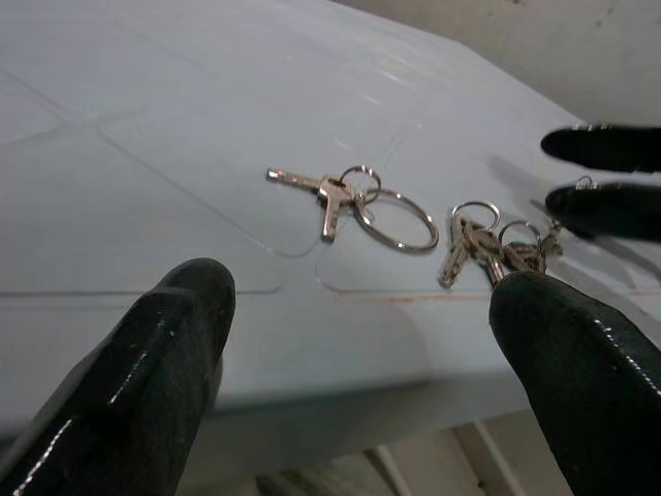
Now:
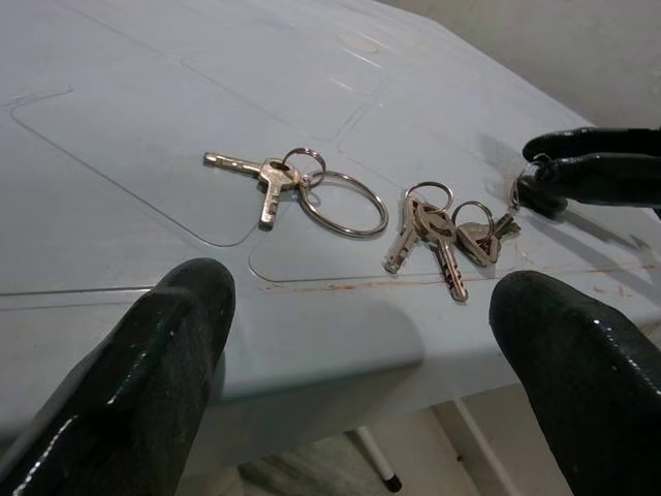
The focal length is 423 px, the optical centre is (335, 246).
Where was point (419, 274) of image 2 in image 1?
[472, 289]
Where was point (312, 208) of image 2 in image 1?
[368, 223]
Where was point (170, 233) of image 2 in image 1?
[244, 242]
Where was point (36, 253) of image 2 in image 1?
[131, 258]
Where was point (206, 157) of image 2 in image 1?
[268, 173]
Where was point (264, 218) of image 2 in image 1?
[326, 231]
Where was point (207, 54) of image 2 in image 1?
[258, 76]
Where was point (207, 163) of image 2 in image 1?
[269, 179]
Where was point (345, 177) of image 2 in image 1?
[398, 195]
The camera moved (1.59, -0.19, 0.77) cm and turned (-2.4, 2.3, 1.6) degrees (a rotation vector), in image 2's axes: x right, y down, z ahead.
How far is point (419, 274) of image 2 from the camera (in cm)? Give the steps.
Match in image 1: (472, 289)
Lens distortion: small
With the camera's turn undone = (472, 289) rotated by (2.4, -2.3, -1.6) degrees = (454, 267)
Disparity in x = 454 − 419 = 35 px
Pixels from centre = 454 − 335 = 119 px
Depth = (focal length × move right − pixels from centre × move ahead) / disparity = (423 × 1.59 − 119 × 0.77) / 35 = (672.57 − 91.63) / 35 = 580.94 / 35 = 16.6 cm
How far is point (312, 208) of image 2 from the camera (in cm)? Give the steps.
Match in image 1: (368, 223)
Lens distortion: small
With the camera's turn undone = (368, 223) rotated by (2.4, -2.3, -1.6) degrees = (350, 205)
Disparity in x = 350 − 312 = 38 px
Pixels from centre = 350 − 335 = 15 px
Depth = (focal length × move right − pixels from centre × move ahead) / disparity = (423 × 1.59 − 15 × 0.77) / 38 = (672.57 − 11.55) / 38 = 661.02 / 38 = 17.4 cm
